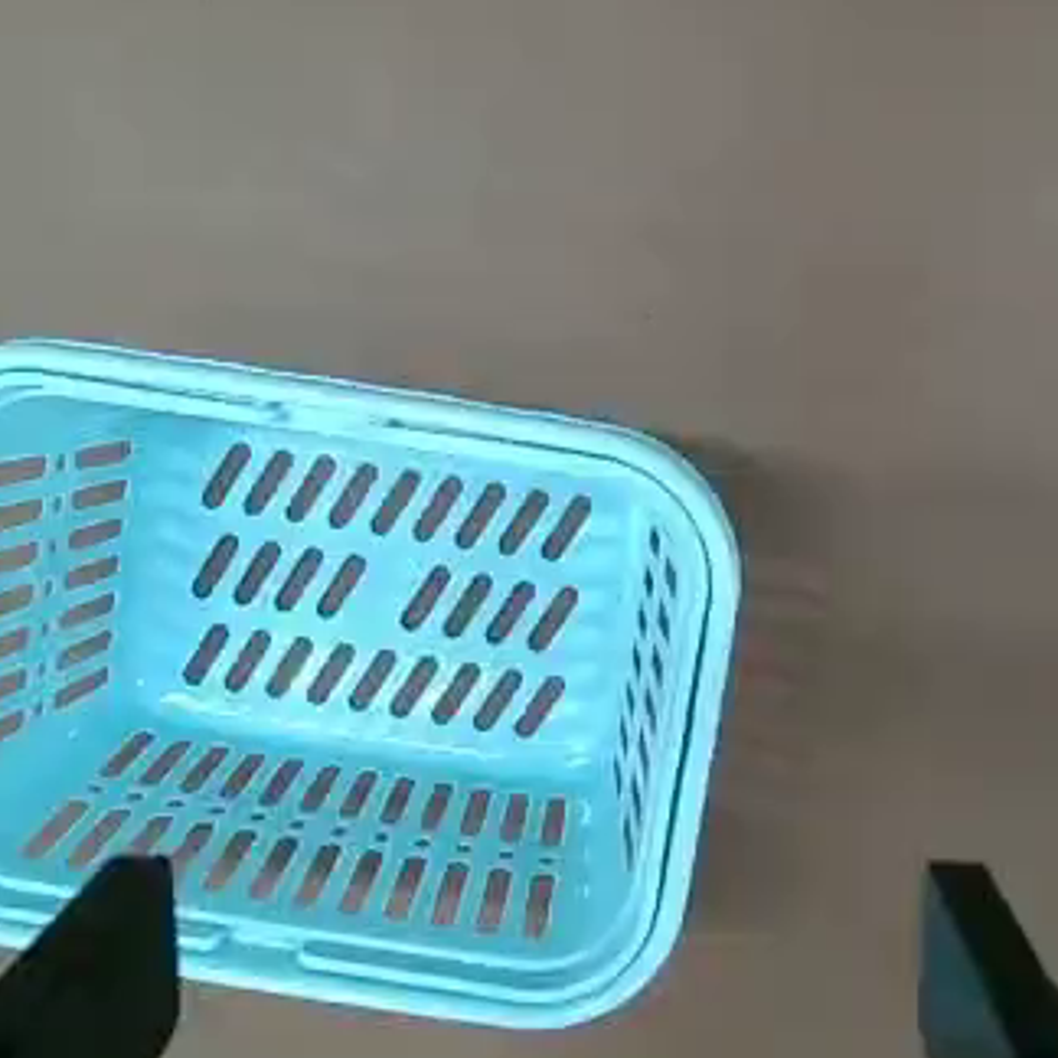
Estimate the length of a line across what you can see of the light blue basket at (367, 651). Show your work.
True span ≈ 23.6 cm
Edge pixels: (238, 985), (332, 382)
Apparent span = sqrt((332 - 238)^2 + (985 - 382)^2) = 610 px
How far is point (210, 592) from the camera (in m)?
0.650
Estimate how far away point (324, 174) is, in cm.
62.4
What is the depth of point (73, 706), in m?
0.607
